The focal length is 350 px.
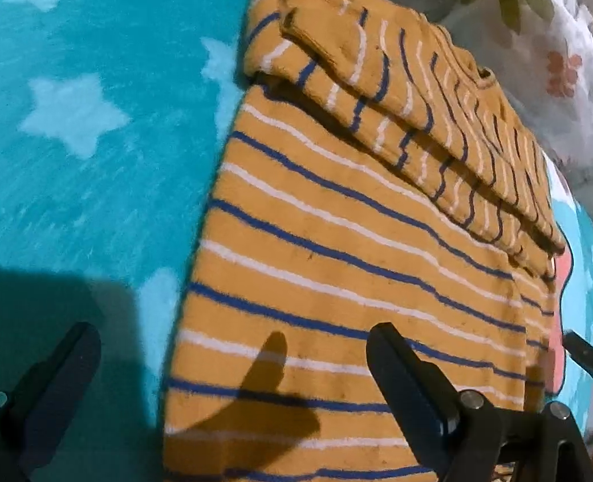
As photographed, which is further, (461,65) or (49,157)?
(461,65)

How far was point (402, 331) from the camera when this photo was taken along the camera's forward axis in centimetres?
19.3

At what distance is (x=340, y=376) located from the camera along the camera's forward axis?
0.551ft

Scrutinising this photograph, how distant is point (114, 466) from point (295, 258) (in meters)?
0.127

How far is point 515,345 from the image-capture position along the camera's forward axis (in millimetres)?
251

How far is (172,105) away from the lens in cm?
15.8

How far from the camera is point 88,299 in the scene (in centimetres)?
11.9

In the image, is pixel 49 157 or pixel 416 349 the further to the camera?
pixel 416 349

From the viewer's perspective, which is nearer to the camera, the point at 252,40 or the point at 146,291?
the point at 146,291

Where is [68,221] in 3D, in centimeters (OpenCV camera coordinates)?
(-9.3, -0.7, 12.2)

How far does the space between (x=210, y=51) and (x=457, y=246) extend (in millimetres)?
215

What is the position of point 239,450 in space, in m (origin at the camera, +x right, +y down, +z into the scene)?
(-0.021, 0.093, 0.133)

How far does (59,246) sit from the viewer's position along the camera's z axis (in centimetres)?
11.7

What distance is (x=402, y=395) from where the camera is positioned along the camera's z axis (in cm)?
8.9

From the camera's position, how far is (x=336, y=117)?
0.194 meters

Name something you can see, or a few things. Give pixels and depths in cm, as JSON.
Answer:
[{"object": "small orange shirt", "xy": [329, 276], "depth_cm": 17.8}, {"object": "teal star blanket", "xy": [9, 128], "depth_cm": 11.3}]

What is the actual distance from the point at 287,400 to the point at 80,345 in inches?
3.87

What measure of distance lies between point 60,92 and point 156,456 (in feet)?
0.568
